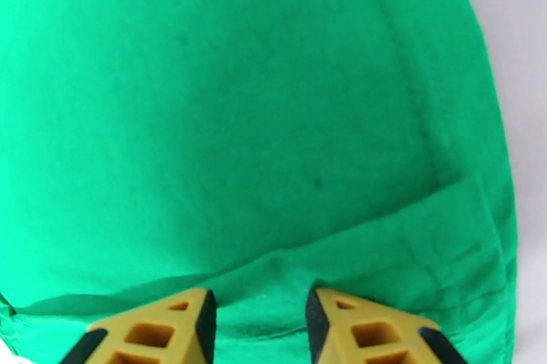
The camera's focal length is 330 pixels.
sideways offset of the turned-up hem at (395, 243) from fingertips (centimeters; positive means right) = +2.9
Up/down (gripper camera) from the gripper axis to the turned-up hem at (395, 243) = up
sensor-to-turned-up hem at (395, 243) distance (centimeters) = 7.5
